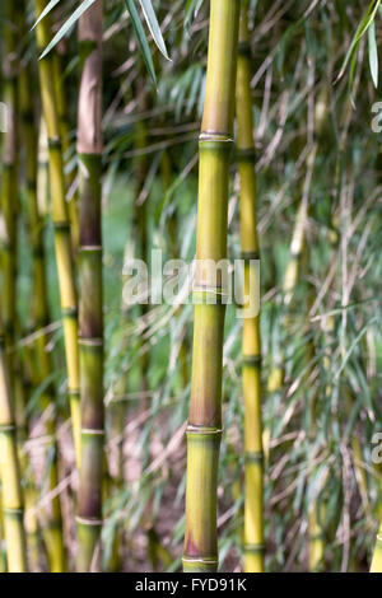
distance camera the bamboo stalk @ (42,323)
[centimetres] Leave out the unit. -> 224.2
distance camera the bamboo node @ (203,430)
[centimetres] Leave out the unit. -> 134.0
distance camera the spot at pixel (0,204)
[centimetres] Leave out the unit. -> 221.2
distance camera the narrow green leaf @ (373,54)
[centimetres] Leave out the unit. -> 140.6
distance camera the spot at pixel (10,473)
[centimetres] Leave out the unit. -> 160.7
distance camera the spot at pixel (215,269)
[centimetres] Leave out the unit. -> 131.7
